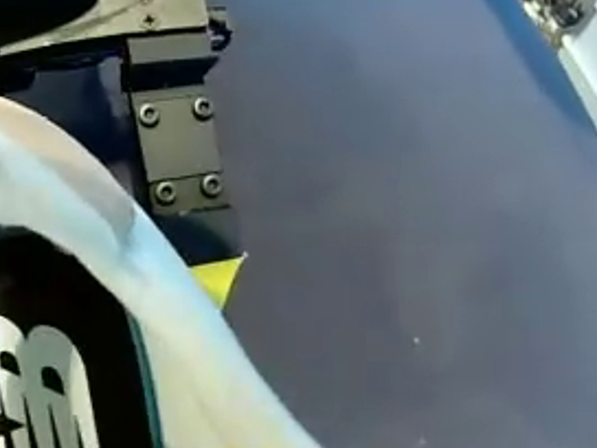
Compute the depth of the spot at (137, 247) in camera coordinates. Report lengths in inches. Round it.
3 in.
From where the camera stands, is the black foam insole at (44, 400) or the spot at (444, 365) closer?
The black foam insole at (44, 400).
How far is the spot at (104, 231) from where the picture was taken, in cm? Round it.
7 cm.
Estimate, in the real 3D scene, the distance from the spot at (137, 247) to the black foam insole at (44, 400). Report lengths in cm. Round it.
6 cm.
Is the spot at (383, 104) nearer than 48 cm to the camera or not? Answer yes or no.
Yes.
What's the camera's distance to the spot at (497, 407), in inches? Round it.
7 in.
